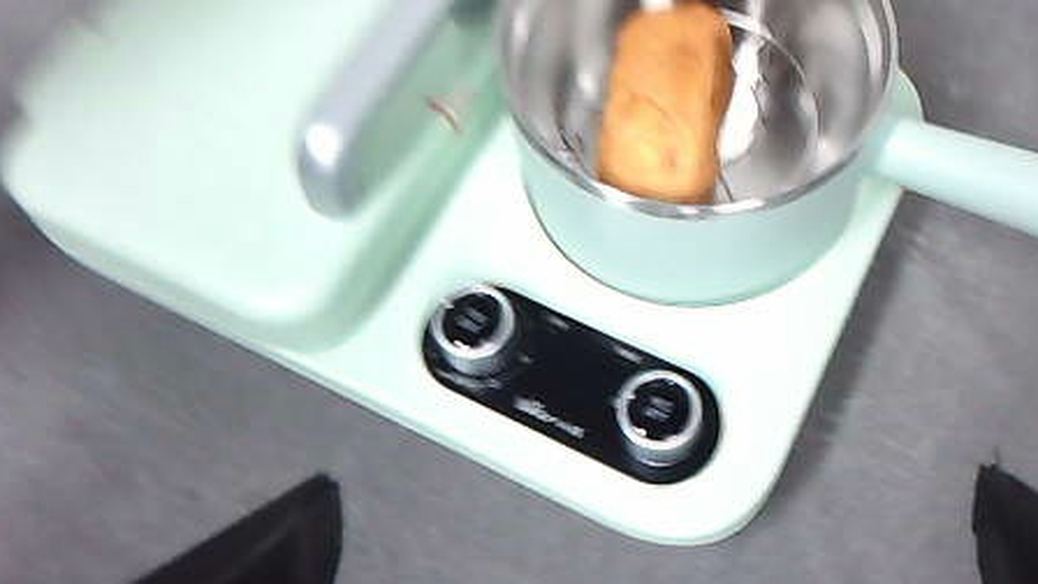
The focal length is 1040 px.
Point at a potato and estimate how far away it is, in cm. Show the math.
Pixel: (666, 103)
Opposite edges: (607, 90), (726, 108)
Size in the image = sqrt((726 - 607)^2 + (108 - 90)^2) = 120 px
Real size ≈ 4.7 cm
Distance from the camera = focal length * real size / size in the image = 1040 * 4.7 / 120 = 40.7 cm
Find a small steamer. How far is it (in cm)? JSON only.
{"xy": [698, 246], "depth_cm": 39.7}
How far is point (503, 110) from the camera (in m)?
0.488
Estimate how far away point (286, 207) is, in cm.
43.3
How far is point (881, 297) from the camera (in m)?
0.511
